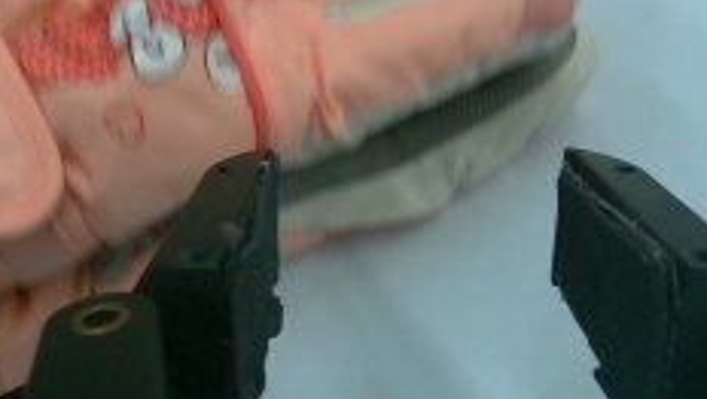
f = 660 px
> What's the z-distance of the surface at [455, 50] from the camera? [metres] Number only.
0.143
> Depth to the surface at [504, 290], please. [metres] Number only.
0.177
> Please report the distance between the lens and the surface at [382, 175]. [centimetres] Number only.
17.6
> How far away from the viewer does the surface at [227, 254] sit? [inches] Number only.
2.9
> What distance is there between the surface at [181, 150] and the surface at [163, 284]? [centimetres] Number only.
6.2
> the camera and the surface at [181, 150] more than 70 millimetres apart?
yes
